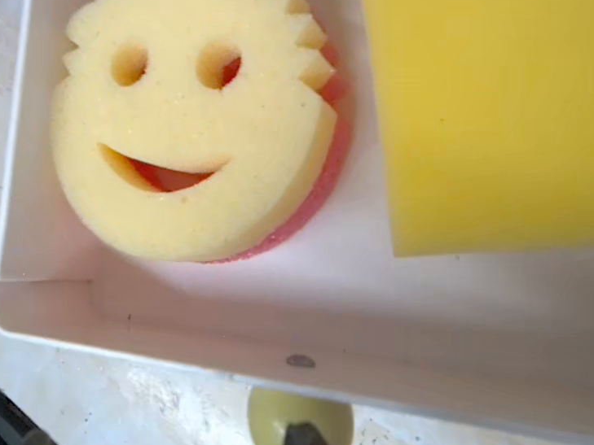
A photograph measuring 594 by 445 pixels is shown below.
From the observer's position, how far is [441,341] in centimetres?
18.7

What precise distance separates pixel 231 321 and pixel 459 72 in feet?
0.355

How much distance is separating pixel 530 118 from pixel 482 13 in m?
0.029

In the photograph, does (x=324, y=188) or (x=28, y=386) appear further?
(x=28, y=386)

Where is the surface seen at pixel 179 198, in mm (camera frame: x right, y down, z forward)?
(-37, -7, 168)

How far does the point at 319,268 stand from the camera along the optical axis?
19.6 centimetres

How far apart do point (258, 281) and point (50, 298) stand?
0.076 metres

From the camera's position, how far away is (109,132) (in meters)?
0.178

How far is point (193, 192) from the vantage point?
167 millimetres

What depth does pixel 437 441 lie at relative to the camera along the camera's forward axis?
0.818ft

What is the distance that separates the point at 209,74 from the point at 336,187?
5.6 centimetres

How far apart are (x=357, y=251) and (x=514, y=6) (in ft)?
0.267

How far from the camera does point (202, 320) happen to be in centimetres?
20.6

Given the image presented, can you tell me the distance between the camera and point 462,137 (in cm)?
15.6

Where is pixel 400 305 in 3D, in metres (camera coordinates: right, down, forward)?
(0.030, 0.023, 0.189)

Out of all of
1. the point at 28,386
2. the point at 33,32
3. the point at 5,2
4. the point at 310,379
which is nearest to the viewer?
the point at 310,379

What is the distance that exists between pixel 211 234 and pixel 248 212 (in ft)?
0.043

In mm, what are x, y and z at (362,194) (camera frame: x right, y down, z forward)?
(19, -10, 192)

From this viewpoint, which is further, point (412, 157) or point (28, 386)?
point (28, 386)

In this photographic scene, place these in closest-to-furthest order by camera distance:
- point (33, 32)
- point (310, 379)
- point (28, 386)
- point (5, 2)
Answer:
1. point (310, 379)
2. point (33, 32)
3. point (28, 386)
4. point (5, 2)

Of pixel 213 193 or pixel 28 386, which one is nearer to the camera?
pixel 213 193

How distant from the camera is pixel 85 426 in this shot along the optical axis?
0.973 feet

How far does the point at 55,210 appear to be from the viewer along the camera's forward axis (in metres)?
0.192
